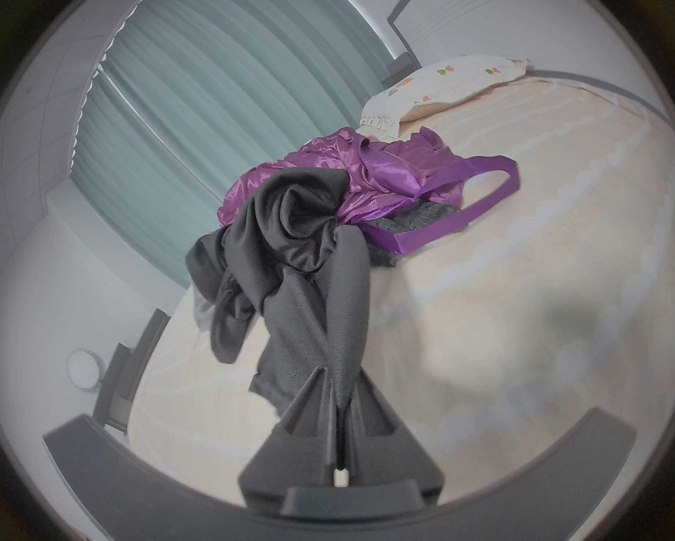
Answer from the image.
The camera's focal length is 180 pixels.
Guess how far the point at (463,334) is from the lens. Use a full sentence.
The distance between the lens and the point at (463,334) is 0.079 metres.
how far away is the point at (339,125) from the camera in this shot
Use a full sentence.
The z-distance from the camera to the point at (339,125) is 1.066 metres.
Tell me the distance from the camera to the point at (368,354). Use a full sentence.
From the viewpoint of this photo, the point at (368,354) is 0.105 metres away.
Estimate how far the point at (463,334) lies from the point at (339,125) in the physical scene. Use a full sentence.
From the point at (339,125) to the point at (463,334) it is 1.418 metres.
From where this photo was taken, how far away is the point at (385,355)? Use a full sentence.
The depth at the point at (385,355) is 0.098 metres.
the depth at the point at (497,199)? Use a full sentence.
In camera coordinates, the point at (497,199) has a depth of 0.104 metres.
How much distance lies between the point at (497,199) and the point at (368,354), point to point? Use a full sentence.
The point at (497,199) and the point at (368,354) sit about 0.142 metres from each other.
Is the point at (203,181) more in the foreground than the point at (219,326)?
No.
